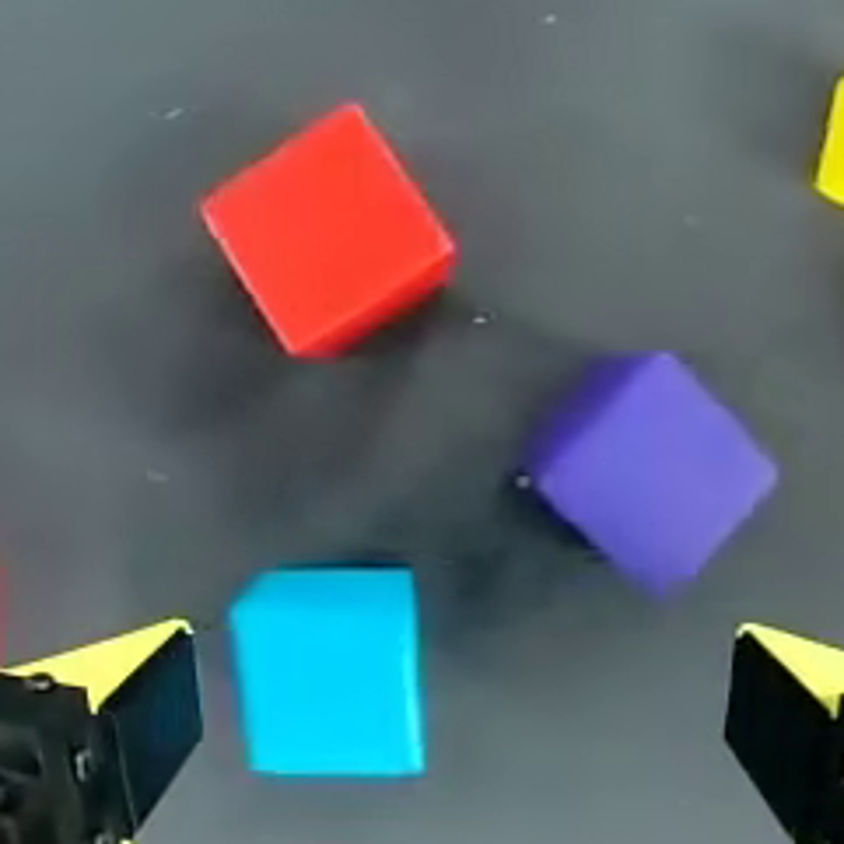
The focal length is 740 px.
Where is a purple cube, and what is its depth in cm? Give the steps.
Location: (642, 457)
Opposite edges: (582, 532), (714, 401)
Size in the image = sqrt((714 - 582)^2 + (532 - 401)^2) = 186 px
Physical size ≈ 2.9 cm
Distance from the camera = focal length * physical size / size in the image = 740 * 2.9 / 186 = 11.5 cm
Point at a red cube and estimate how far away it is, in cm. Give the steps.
Location: (330, 236)
Opposite edges: (246, 289), (411, 183)
Size in the image = sqrt((411 - 246)^2 + (289 - 183)^2) = 196 px
Physical size ≈ 3.0 cm
Distance from the camera = focal length * physical size / size in the image = 740 * 3.0 / 196 = 11.3 cm
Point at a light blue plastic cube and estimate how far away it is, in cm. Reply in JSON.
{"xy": [323, 639], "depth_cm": 9.5}
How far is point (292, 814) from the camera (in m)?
0.138
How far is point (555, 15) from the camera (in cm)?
14.3
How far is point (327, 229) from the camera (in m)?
0.111
